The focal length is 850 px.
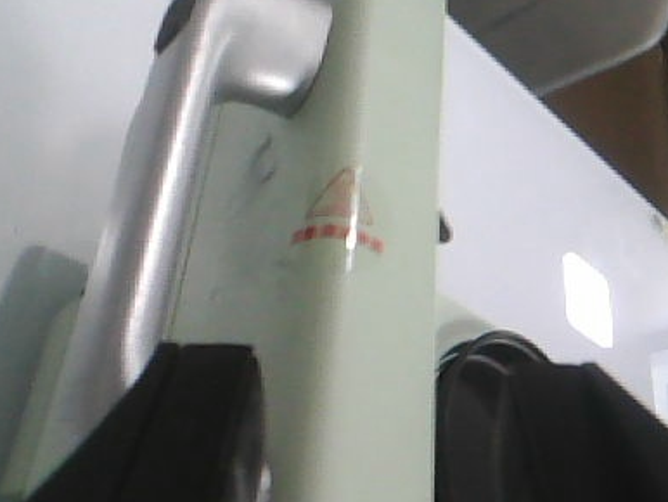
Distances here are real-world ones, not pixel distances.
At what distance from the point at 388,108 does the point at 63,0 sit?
0.296 metres

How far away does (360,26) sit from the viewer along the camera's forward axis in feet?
0.731

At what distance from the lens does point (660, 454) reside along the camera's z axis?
0.286ft

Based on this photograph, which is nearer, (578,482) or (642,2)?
(578,482)

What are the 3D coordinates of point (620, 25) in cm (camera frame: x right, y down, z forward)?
(41.1, -32.4, 118.3)

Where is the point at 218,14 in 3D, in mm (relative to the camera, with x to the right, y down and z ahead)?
(-28, -57, 207)

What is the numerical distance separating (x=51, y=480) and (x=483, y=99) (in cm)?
70.7

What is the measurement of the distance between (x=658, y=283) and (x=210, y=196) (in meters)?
0.804

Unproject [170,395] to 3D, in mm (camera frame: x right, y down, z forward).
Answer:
(-19, 17, 101)

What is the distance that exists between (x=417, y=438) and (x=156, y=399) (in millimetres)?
91

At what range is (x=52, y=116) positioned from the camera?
426mm

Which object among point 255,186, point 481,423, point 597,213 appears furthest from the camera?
point 597,213

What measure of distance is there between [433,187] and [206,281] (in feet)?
0.216

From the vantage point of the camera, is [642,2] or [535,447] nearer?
[535,447]

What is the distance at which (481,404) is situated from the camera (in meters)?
0.523

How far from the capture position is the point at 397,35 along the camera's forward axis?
0.747ft

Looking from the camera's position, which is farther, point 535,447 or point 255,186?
point 255,186

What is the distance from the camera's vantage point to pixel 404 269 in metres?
0.196

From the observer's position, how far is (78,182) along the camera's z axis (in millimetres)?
427

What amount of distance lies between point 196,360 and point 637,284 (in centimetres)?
86.3

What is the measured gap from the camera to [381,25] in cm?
22.6

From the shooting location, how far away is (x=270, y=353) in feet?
0.614

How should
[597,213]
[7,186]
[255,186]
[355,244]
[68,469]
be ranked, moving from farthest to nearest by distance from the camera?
[597,213], [7,186], [255,186], [355,244], [68,469]
